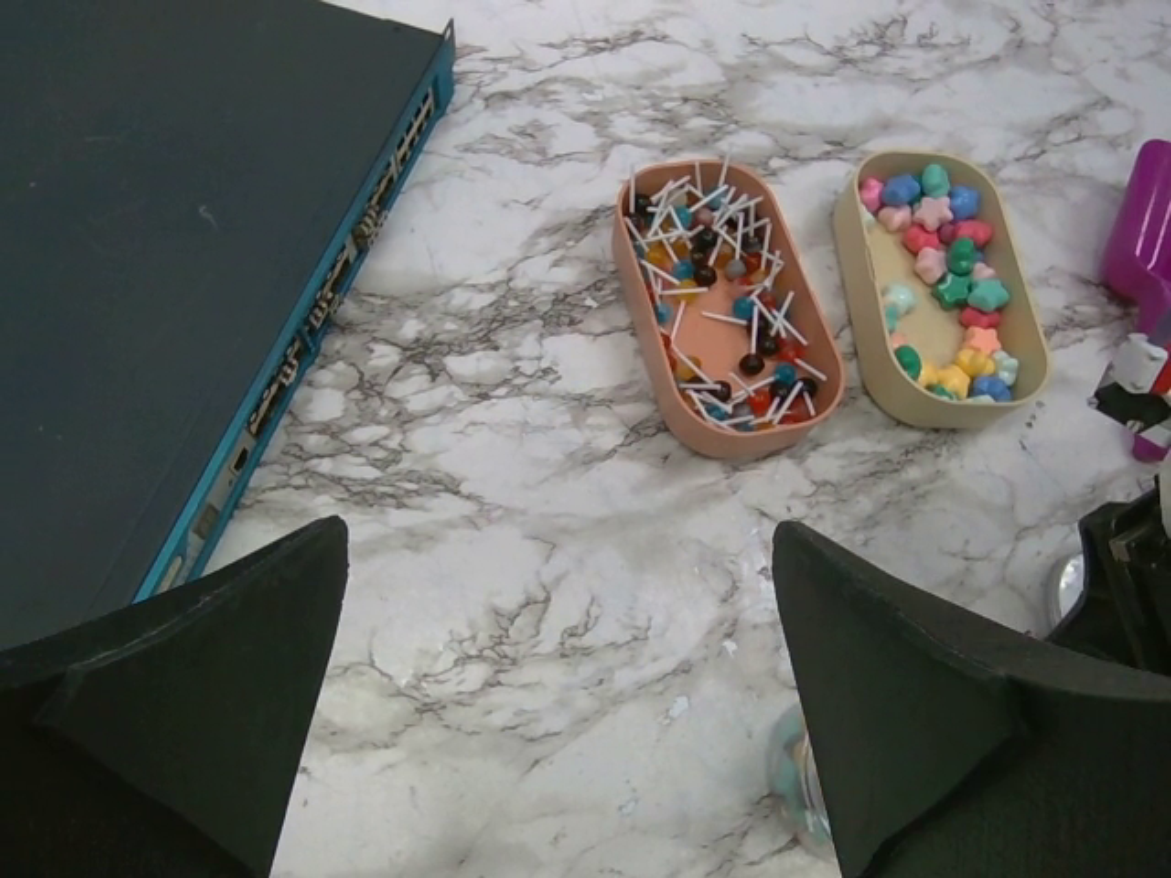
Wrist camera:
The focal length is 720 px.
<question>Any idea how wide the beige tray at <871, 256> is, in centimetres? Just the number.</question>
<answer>11.1</answer>
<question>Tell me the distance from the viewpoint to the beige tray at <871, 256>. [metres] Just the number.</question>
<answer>0.438</answer>
